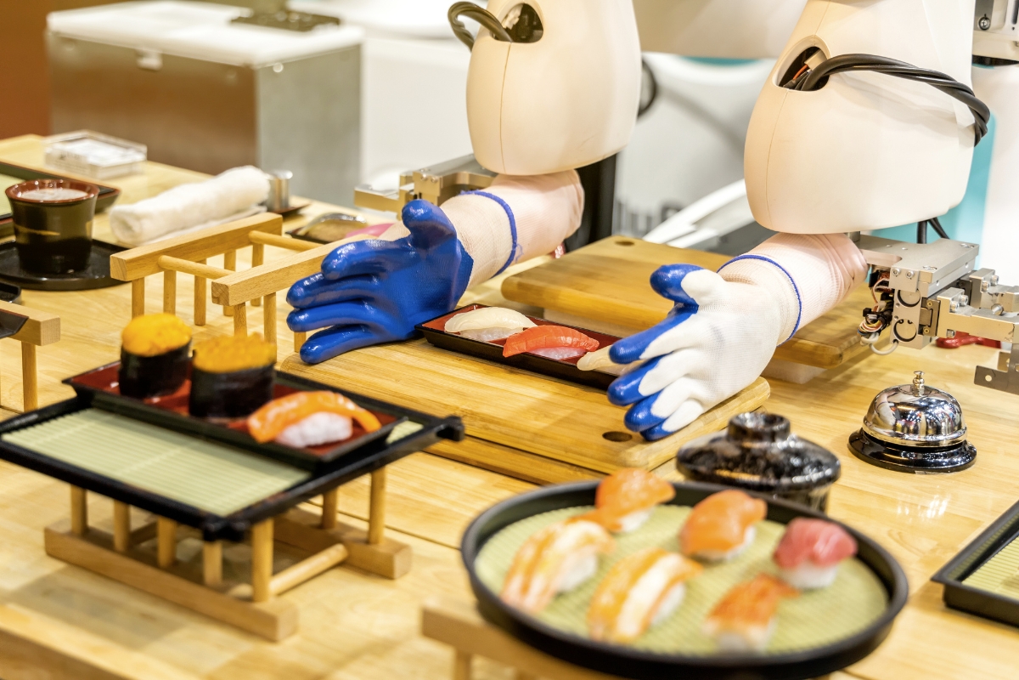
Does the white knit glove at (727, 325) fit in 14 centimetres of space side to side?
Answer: yes
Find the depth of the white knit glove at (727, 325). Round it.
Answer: around 136 centimetres
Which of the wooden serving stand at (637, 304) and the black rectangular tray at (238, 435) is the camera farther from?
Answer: the wooden serving stand
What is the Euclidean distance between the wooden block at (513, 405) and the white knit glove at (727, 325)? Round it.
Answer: around 17 centimetres
